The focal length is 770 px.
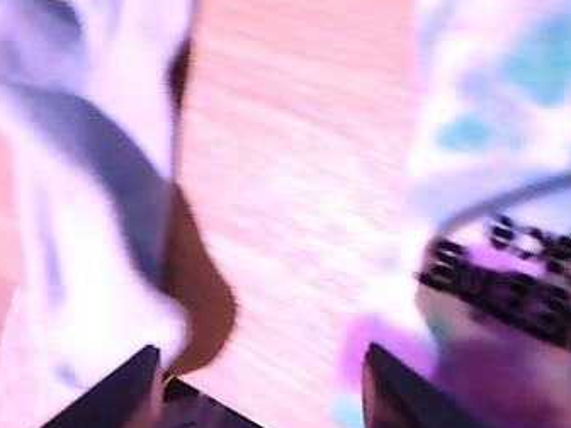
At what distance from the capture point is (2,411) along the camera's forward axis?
1.27 m

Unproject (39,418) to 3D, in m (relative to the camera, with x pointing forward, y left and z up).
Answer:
(1.240, 0.400, -0.333)

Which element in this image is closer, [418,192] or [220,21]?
[418,192]

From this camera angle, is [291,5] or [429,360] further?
[291,5]

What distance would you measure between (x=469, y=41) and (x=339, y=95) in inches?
1.84

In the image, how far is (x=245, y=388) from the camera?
0.24 m

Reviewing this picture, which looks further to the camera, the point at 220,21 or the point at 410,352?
the point at 220,21

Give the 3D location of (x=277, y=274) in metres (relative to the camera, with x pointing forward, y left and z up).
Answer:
(0.235, 0.002, -0.018)

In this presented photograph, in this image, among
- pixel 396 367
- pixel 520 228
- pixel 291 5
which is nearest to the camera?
pixel 396 367

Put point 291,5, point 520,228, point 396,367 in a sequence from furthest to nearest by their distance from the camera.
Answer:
1. point 291,5
2. point 520,228
3. point 396,367

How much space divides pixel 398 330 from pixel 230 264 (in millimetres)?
64

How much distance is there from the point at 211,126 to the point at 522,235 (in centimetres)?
10.3

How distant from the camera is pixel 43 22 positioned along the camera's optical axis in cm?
24.4

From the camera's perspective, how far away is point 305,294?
232 millimetres

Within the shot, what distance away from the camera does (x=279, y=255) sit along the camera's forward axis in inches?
9.25

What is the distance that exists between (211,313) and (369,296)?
0.06m

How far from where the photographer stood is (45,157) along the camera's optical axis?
0.748 feet

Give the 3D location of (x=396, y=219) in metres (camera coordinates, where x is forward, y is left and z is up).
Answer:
(0.221, -0.032, -0.002)

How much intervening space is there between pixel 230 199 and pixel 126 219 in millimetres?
33

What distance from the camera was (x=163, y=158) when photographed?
0.25 m

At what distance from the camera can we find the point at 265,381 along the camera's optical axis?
0.24m

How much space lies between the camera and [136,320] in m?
0.23

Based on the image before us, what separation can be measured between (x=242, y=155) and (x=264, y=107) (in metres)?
0.02
